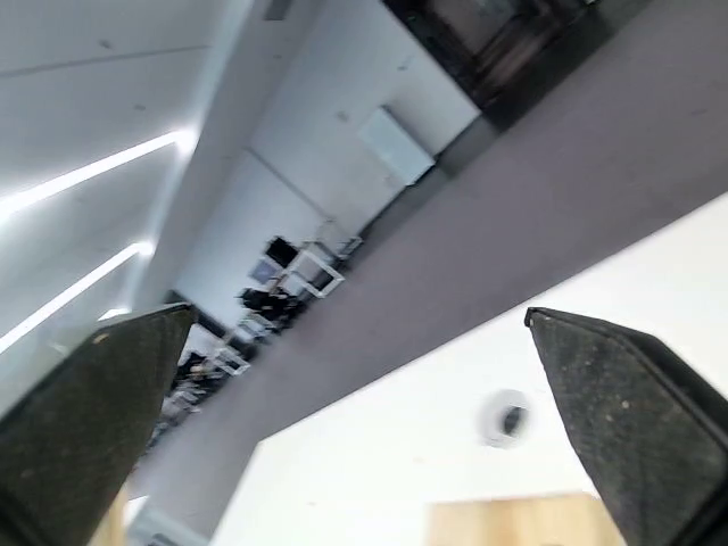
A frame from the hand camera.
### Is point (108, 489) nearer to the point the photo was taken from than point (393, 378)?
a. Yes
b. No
a

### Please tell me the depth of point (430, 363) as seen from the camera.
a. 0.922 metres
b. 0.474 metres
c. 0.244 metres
b

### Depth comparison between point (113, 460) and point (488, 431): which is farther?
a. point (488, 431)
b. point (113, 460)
a

